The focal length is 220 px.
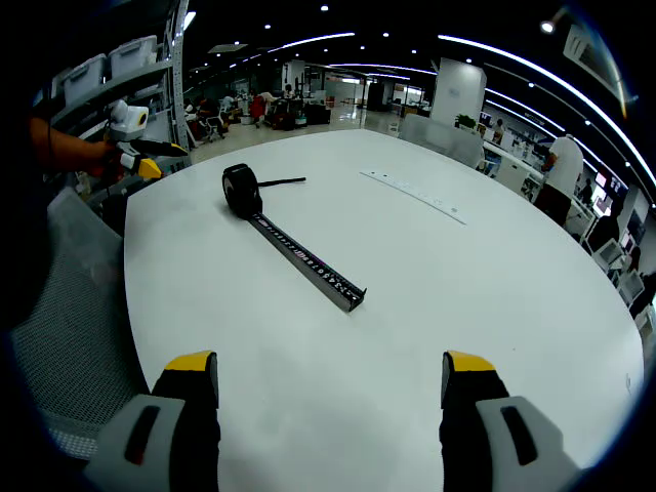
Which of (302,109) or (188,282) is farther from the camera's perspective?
(302,109)

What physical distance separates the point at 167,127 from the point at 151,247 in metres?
1.217

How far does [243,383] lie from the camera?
0.552ft

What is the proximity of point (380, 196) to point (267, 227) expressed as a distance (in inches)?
10.16

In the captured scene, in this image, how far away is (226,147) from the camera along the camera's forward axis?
3.219m

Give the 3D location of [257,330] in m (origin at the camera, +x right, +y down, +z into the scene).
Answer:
(-0.079, 0.083, 0.214)

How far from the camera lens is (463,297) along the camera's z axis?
264 millimetres

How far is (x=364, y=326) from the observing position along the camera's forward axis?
9.00 inches

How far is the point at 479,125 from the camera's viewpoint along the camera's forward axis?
252.9cm

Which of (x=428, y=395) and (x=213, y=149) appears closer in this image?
(x=428, y=395)

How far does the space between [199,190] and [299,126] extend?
190.60 inches

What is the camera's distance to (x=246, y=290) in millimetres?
251

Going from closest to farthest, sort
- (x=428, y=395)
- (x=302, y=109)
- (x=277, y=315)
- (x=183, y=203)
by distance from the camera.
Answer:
(x=428, y=395) < (x=277, y=315) < (x=183, y=203) < (x=302, y=109)

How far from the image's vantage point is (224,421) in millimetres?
136

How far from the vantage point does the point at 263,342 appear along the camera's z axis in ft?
0.670

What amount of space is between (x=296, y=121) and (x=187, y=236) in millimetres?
5030

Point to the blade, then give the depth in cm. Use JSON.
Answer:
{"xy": [305, 262], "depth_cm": 27.8}

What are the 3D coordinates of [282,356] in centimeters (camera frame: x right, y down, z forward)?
(-4.9, 10.3, 19.6)
